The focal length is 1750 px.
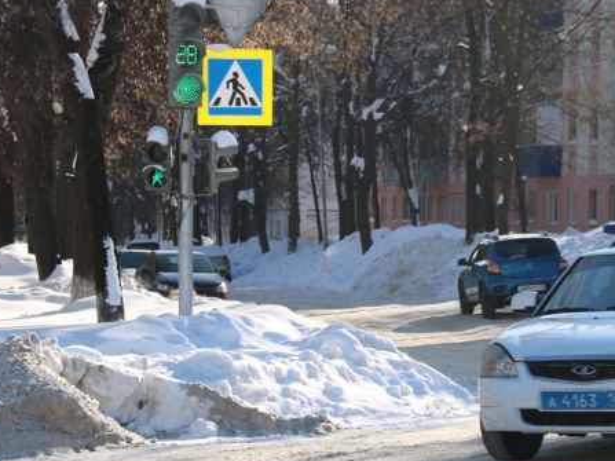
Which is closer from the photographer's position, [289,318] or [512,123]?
[289,318]

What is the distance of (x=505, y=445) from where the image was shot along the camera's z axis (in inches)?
433

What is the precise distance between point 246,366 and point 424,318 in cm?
2046

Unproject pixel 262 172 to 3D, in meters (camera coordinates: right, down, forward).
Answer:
(-1.96, -2.50, 75.96)

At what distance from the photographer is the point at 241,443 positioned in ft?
43.3

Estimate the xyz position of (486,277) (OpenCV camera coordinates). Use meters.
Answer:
(3.49, 0.91, 34.11)

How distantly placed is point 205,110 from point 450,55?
130 feet

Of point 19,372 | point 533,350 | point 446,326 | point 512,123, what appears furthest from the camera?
point 512,123

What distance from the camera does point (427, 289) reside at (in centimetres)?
5015

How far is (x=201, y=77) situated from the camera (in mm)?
17910

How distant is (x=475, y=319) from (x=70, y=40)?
43.4 ft

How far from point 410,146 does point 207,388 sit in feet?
204

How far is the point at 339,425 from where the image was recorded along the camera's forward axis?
14128 mm

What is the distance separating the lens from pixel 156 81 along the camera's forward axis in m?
29.1

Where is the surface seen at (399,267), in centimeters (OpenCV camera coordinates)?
(285, 115, 5424)

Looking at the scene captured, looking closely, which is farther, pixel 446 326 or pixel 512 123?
pixel 512 123

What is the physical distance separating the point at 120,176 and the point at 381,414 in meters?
34.9

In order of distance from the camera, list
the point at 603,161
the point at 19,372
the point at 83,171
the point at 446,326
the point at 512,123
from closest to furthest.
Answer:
the point at 19,372 < the point at 83,171 < the point at 446,326 < the point at 512,123 < the point at 603,161

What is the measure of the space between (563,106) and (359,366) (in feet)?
128

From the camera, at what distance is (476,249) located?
118 ft

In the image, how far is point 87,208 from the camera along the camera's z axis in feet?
77.3

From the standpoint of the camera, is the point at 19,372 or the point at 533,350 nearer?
the point at 533,350

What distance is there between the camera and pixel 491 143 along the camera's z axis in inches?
2061
